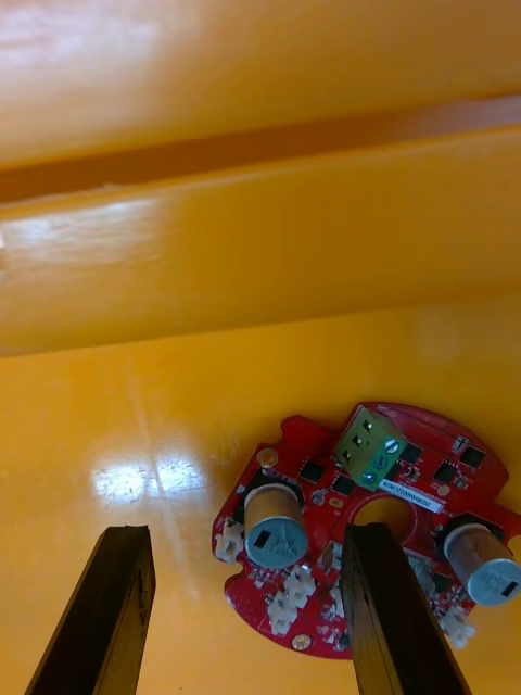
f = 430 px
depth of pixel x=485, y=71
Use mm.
88 mm

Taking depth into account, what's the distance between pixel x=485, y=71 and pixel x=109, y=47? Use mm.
78 mm

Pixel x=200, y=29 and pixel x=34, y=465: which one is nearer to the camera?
pixel x=200, y=29

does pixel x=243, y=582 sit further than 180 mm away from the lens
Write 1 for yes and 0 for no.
0

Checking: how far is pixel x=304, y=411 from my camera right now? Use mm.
119 mm

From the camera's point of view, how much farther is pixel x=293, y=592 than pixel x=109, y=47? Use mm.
36 mm

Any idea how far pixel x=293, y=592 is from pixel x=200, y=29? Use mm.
143 mm

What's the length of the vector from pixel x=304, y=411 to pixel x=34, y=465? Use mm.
84 mm

